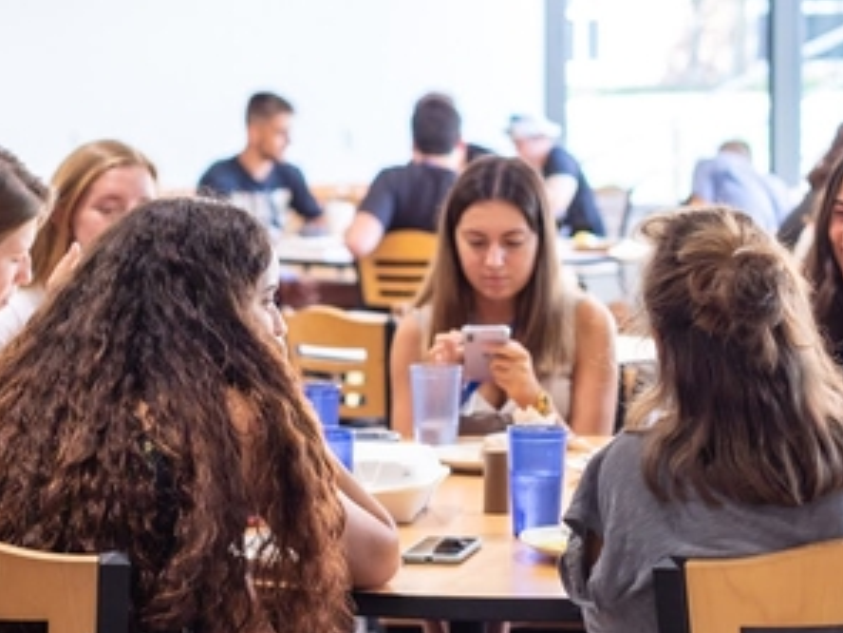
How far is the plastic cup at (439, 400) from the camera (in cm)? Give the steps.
Opposite edges: (435, 364), (439, 445)
Real span: about 12.8 cm
Apparent span = sqrt((439 - 435)^2 + (445 - 364)^2) = 81 px
Focal length: about 2320 px
Depth = focal length * real span / apparent span = 2320 * 12.8 / 81 = 366.6 cm
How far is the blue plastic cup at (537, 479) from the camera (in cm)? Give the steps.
Opposite edges: (537, 423), (537, 527)
Real span: about 13.5 cm
Apparent span = 527 - 423 = 104 px
Depth = focal length * real span / apparent span = 2320 * 13.5 / 104 = 301.2 cm
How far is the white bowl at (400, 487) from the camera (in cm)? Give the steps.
Opposite edges: (351, 473), (449, 473)
Real span: about 14.0 cm
Apparent span = 449 - 351 = 98 px
Depth = focal length * real span / apparent span = 2320 * 14.0 / 98 = 331.4 cm
